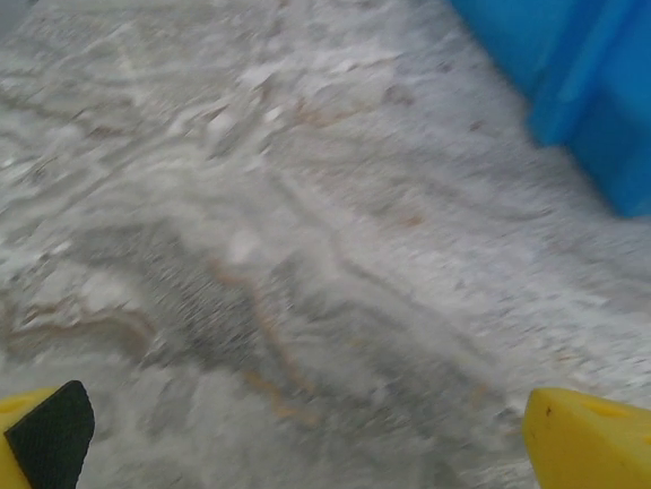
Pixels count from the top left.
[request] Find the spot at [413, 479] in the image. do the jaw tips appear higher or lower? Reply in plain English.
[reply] In the image, the jaw tips appear higher than the spot at [413, 479].
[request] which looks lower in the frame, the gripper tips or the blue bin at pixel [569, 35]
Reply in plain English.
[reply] In the frame, the gripper tips appear lower than the blue bin at pixel [569, 35].
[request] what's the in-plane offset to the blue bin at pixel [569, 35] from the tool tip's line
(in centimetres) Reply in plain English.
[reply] Needs 9.5 centimetres right and 7.2 centimetres up to point at the blue bin.
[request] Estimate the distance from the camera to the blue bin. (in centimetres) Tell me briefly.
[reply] Close to 15.6 centimetres.
